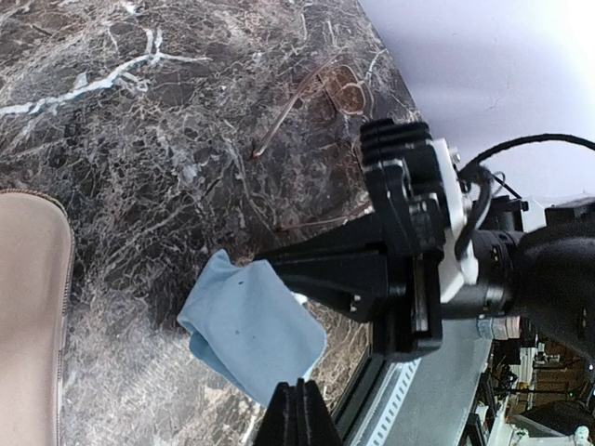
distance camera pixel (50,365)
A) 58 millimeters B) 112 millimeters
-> B
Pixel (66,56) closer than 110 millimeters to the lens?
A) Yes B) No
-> B
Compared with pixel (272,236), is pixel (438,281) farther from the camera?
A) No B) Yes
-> A
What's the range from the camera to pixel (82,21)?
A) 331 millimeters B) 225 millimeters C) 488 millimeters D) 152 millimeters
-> D
